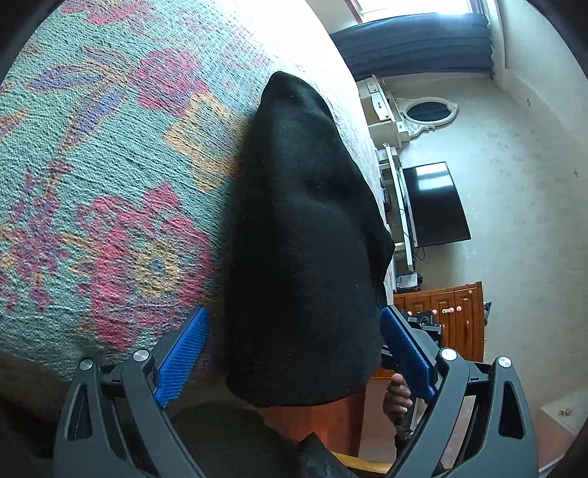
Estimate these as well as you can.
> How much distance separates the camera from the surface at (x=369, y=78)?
2.244 meters
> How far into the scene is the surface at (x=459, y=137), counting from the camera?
1.736 meters
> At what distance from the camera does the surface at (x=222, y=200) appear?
0.112 meters
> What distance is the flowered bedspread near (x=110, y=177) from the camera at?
0.058 meters
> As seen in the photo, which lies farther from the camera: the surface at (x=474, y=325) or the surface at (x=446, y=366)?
The surface at (x=474, y=325)
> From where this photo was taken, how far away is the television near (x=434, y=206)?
1.518 meters
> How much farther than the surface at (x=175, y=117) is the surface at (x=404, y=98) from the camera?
2.155 meters
